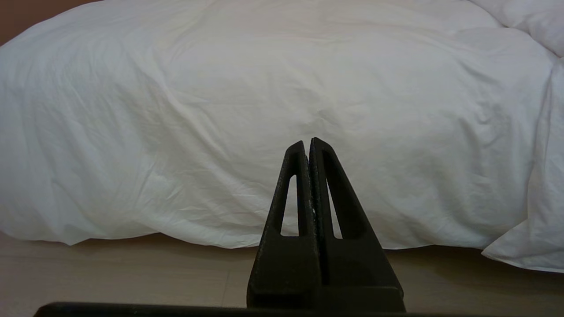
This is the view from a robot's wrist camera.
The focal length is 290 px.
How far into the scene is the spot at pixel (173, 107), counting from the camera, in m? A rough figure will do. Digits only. 0.53
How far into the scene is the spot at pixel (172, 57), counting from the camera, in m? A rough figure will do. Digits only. 0.55
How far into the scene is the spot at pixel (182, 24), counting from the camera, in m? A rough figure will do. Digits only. 0.66
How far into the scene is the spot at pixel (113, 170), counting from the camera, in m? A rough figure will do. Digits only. 0.59
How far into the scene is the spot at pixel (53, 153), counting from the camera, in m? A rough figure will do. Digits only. 0.60
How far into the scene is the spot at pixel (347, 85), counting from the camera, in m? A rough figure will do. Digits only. 0.52
